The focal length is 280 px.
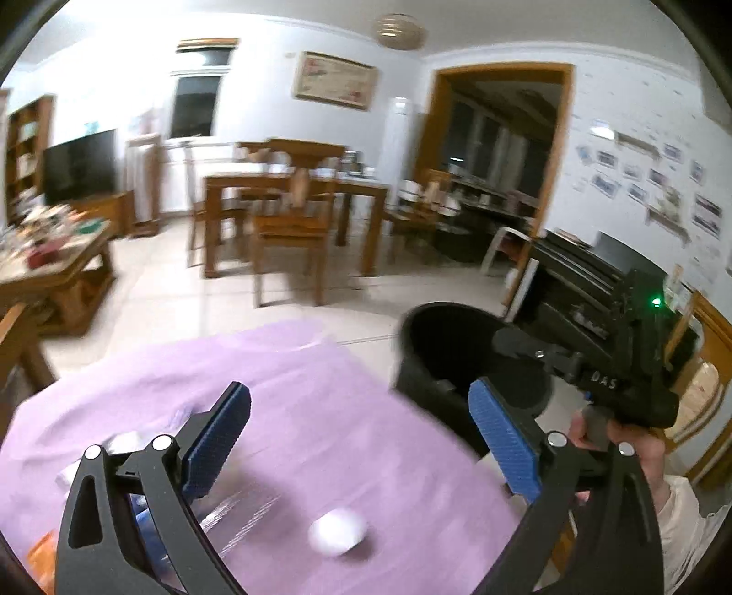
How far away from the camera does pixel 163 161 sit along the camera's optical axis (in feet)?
7.83

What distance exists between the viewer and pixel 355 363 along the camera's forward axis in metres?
0.36

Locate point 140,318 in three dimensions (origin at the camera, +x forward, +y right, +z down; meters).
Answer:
(1.344, -1.341, 0.066)

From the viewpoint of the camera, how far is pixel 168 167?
2.45m

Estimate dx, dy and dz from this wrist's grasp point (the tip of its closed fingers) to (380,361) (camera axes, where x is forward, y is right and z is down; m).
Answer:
(1.380, 0.103, 0.255)

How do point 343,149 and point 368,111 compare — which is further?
point 368,111

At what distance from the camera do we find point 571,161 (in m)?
1.67

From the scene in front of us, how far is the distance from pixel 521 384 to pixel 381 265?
2319 mm

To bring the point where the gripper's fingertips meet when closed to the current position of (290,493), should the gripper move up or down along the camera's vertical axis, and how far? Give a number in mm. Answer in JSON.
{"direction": "down", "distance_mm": 118}

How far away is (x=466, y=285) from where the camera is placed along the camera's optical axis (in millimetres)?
2759

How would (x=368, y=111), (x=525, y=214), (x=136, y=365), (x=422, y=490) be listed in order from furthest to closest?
1. (x=525, y=214)
2. (x=368, y=111)
3. (x=136, y=365)
4. (x=422, y=490)

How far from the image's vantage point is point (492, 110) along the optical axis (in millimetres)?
3584

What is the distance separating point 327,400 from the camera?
11.44 inches

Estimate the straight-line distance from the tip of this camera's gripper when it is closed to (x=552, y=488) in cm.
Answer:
9.6

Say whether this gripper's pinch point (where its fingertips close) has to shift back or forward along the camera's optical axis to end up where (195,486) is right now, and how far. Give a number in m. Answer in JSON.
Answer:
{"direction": "back", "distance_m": 0.070}

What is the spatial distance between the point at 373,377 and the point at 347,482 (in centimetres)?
14.4

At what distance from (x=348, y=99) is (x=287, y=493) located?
403.5cm

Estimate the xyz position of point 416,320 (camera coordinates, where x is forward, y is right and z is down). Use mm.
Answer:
(469, 92, 22)

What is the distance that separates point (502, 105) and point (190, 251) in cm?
478.6

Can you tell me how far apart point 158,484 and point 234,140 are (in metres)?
3.72

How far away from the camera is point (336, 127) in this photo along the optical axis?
317.0 cm

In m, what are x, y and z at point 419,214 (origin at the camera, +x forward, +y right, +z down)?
(3.020, 0.655, -1.036)

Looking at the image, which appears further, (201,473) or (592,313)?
(592,313)

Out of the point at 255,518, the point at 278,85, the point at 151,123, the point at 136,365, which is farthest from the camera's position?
the point at 278,85

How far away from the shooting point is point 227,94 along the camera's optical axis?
2.40 metres

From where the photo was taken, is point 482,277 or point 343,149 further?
point 482,277

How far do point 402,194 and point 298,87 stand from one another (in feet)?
6.56
